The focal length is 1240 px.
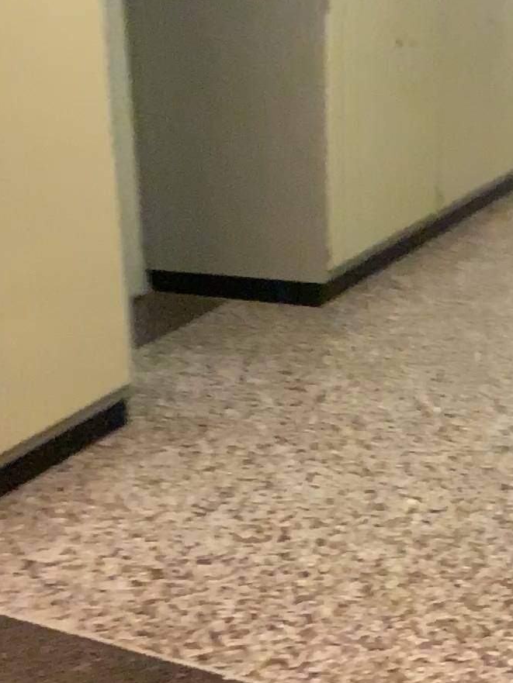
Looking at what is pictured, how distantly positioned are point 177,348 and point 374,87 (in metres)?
1.31

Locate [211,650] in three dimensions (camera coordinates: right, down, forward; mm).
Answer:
(-94, 650, 2594)

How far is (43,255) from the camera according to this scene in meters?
3.32

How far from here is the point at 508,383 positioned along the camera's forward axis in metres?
4.05

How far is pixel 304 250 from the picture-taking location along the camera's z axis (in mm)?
4827

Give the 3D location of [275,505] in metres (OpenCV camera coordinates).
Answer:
(0.05, 0.43, 3.24)

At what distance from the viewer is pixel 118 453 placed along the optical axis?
3578 millimetres

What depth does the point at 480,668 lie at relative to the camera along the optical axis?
2498mm

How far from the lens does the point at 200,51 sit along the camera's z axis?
15.6 feet

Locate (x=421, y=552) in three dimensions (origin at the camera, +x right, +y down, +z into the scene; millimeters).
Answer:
(399, 510, 2974)

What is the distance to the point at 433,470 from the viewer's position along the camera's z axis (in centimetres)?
341

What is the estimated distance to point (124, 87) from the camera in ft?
15.4

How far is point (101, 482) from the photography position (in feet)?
11.1
